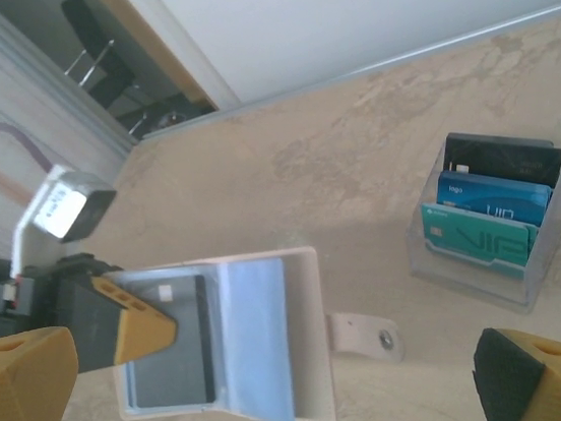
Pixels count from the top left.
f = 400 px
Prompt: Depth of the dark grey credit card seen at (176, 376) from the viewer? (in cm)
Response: That's 26.6 centimetres.

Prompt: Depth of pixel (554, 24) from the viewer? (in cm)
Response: That's 48.2 centimetres.

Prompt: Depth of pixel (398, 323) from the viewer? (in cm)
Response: That's 37.3 centimetres.

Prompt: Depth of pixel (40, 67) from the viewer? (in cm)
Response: That's 80.4 centimetres.

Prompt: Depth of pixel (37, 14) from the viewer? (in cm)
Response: That's 272.1 centimetres.

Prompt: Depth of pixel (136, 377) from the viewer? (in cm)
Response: That's 26.9 centimetres.

